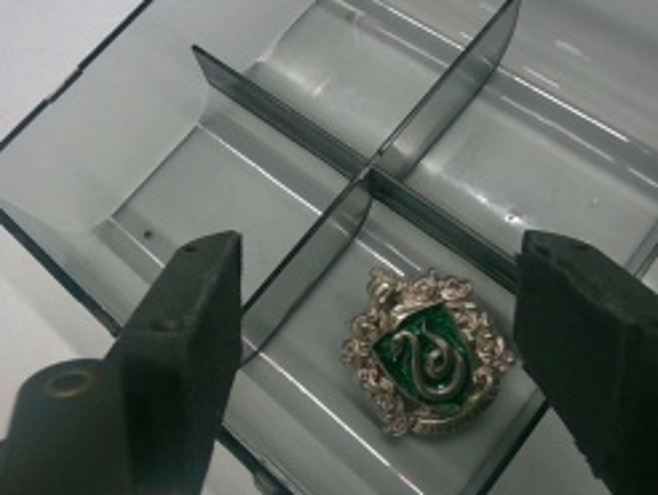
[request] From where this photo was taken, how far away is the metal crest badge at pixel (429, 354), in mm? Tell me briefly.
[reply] The range from the camera to the metal crest badge at pixel (429, 354) is 127 mm.
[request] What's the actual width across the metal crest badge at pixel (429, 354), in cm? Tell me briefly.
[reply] The metal crest badge at pixel (429, 354) has a width of 3.2 cm.
